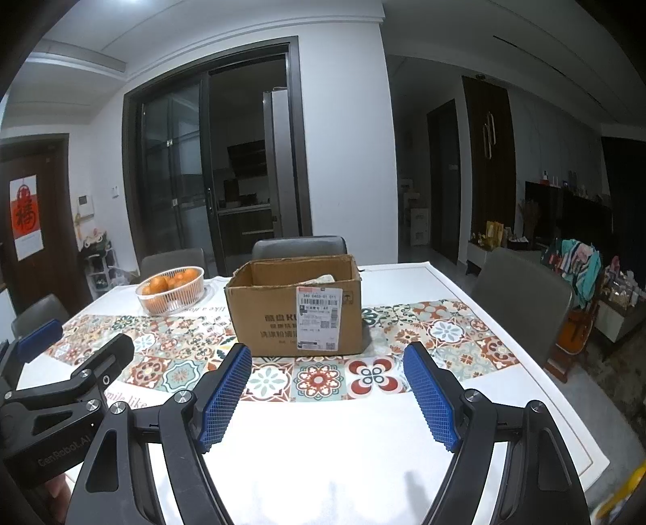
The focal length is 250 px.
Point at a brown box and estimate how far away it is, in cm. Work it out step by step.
Position in the image: (261, 292)
Opposite edges: (229, 310), (361, 303)
Size in the image = sqrt((361 - 229)**2 + (310 - 303)**2) = 132 px
True size ~ 22.5 cm
Depth = focal length * true size / size in the image = 250 * 22.5 / 132 = 42.6 cm
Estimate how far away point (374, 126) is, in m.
1.366
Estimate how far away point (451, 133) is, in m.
2.384
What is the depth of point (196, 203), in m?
1.658
